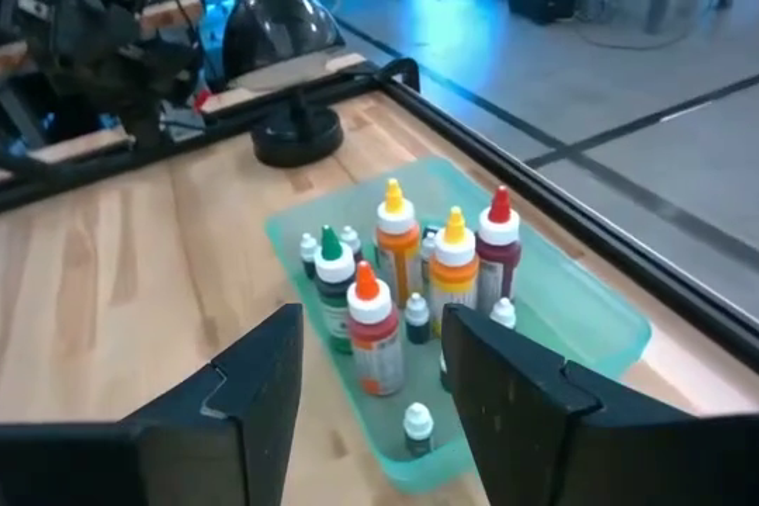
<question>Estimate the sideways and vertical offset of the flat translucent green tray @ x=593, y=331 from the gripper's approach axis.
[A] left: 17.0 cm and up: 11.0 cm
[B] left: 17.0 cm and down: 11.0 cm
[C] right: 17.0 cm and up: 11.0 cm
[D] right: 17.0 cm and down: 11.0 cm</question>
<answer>D</answer>
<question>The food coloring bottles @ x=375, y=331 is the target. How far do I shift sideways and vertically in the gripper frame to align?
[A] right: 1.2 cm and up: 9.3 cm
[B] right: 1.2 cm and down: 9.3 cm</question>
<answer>B</answer>
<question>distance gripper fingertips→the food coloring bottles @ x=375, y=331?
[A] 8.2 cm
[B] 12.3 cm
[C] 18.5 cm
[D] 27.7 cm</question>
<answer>C</answer>
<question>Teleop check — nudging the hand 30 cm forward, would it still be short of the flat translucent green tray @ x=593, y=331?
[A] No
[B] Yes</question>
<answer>A</answer>
